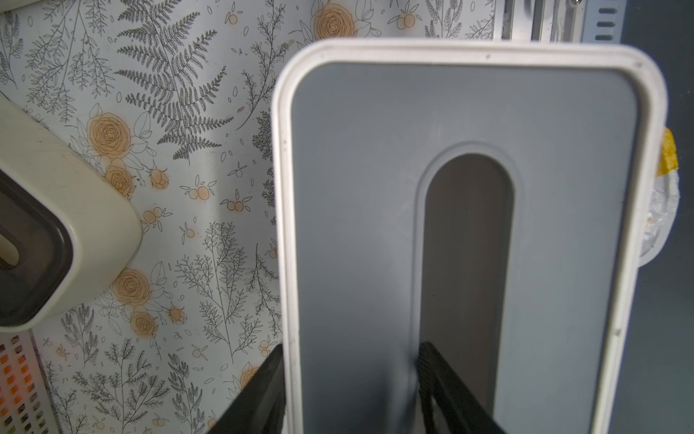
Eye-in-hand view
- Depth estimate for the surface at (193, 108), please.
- 23.5 cm
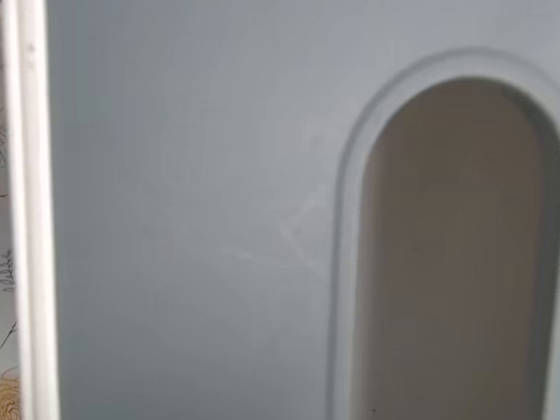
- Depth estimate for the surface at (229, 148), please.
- 7.3 cm
